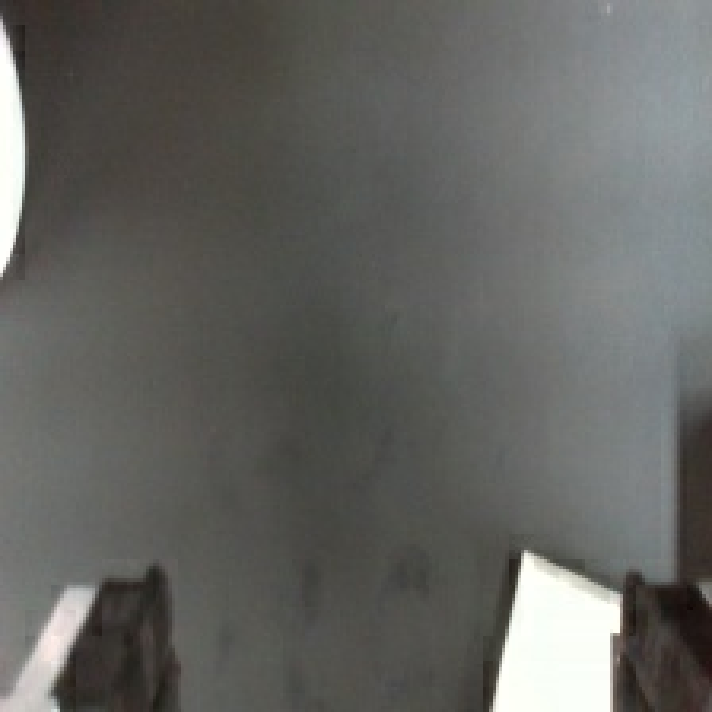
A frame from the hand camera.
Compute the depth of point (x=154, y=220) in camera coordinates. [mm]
192 mm.
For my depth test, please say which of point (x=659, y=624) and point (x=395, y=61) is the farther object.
Point (x=395, y=61).
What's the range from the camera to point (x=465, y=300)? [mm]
193 mm.
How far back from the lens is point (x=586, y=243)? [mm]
190 mm.
